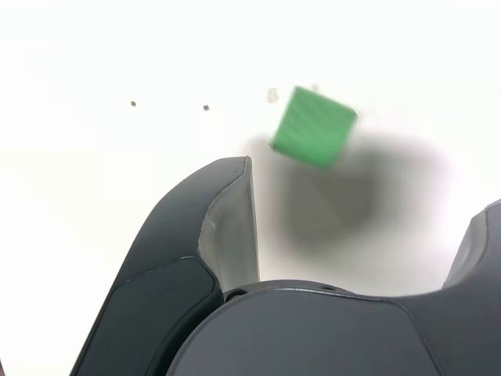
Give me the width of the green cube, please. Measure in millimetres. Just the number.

41

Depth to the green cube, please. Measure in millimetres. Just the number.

184

